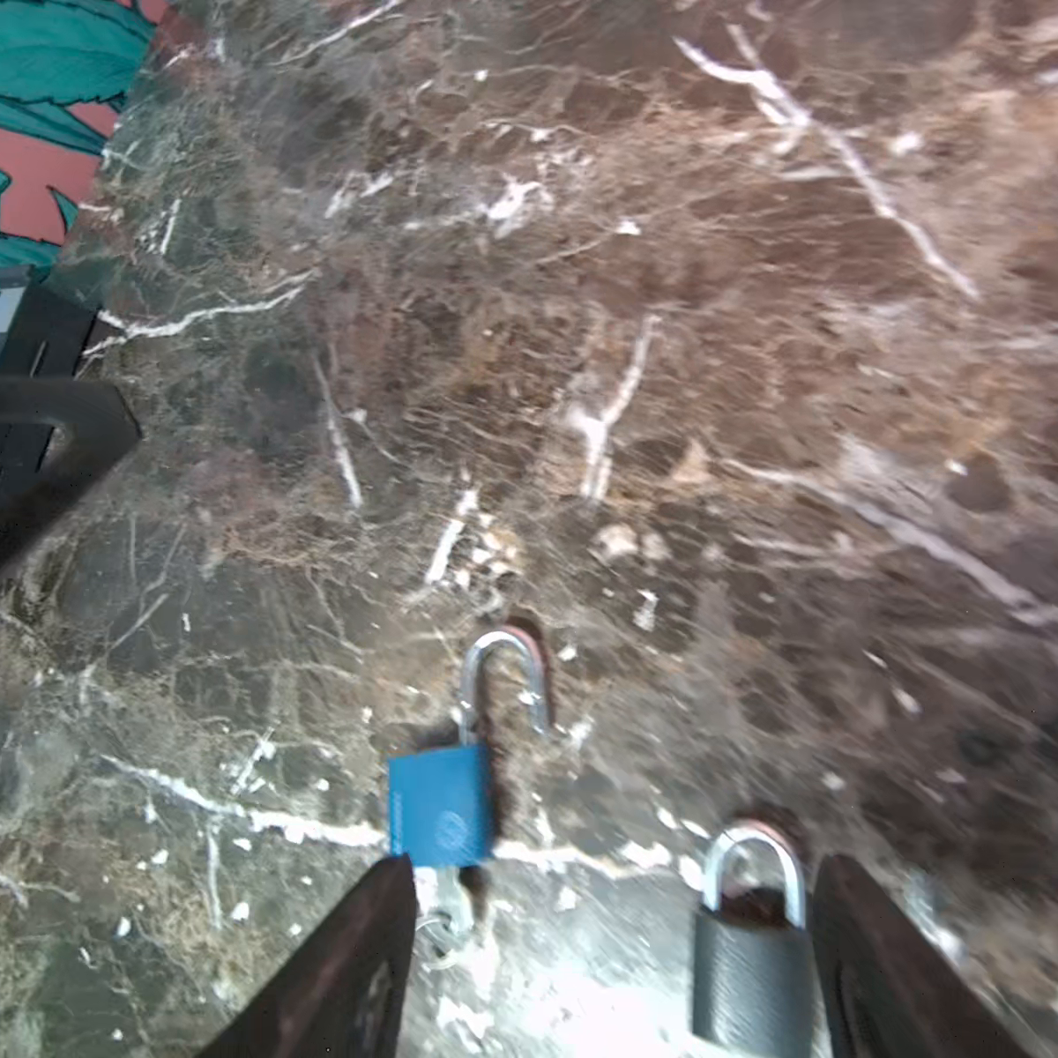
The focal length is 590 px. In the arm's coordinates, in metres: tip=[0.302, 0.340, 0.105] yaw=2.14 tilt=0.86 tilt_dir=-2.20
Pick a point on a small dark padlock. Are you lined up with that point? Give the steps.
Small dark padlock: pixel (752, 960)
Spot straight below the gripper: (721, 826)
Error right in the picture ≈ 0.008 m
Error up in the picture ≈ -0.028 m
Picture right, in the arm's axes = (cos(yaw), sin(yaw)) = (cos(2.14), sin(2.14)) = (-0.539, 0.842)
Picture up, in the arm's axes = (-sin(yaw), cos(yaw)) = (-0.842, -0.539)
Move = error right · picture right + error up · picture up = 0.008 · (-0.539, 0.842) + (-0.028) · (-0.842, -0.539) = (0.019, 0.022) m
Target = tip + move = (0.302, 0.340) + (0.019, 0.022) = (0.321, 0.362) m
Length of the move = √(0.019² + 0.022²) = 0.029 m
Lined up (within 0.02 m)? 0.029 ≥ 0.02, so no
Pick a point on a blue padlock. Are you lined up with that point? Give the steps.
Blue padlock: pixel (441, 795)
Spot straight below the gripper: (721, 826)
Error right in the picture ≈ -0.089 m
Error up in the picture ≈ 0.007 m
Picture right, in the arm's axes = (cos(yaw), sin(yaw)) = (cos(2.14), sin(2.14)) = (-0.539, 0.842)
Picture up, in the arm's axes = (-sin(yaw), cos(yaw)) = (-0.842, -0.539)
Move = error right · picture right + error up · picture up = -0.089 · (-0.539, 0.842) + 0.007 · (-0.842, -0.539) = (0.042, -0.079) m
Target = tip + move = (0.302, 0.340) + (0.042, -0.079) = (0.344, 0.261) m
Length of the move = √(0.042² + (-0.079)²) = 0.089 m
Lined up (within 0.02 m)? 0.089 ≥ 0.02, so no
